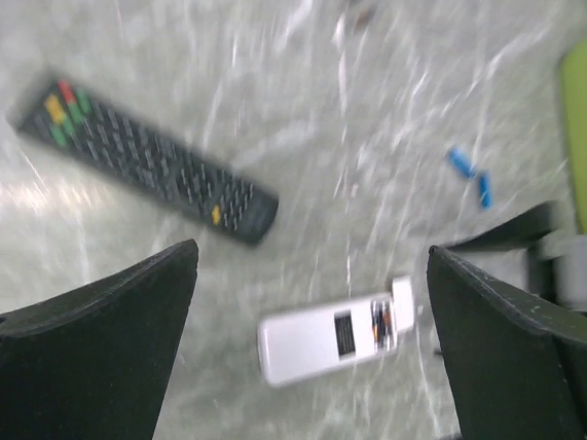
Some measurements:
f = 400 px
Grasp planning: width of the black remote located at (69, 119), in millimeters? 44 millimeters, roughly.
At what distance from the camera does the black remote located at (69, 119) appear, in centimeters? Roughly 27.0 centimeters.
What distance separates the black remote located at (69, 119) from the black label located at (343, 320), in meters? Looks like 0.260 meters.
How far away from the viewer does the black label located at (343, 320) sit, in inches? 13.8 inches or so.
